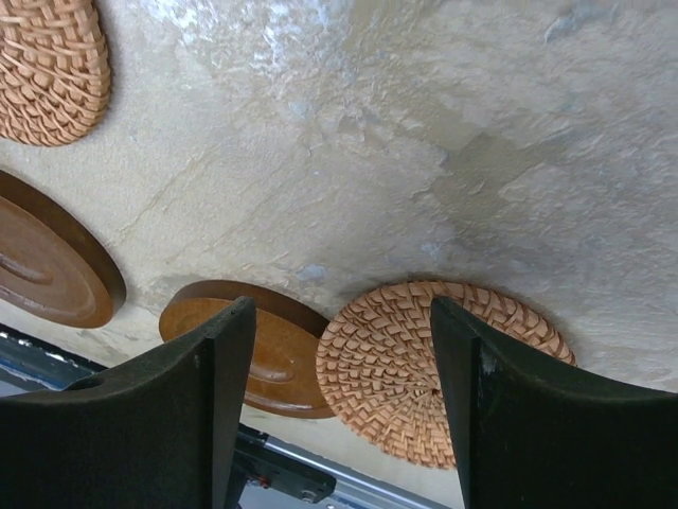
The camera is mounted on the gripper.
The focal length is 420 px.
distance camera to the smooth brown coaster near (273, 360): 21.5 centimetres
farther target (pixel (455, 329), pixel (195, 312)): pixel (195, 312)
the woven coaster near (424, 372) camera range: 17.6 centimetres
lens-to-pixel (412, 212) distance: 13.3 centimetres
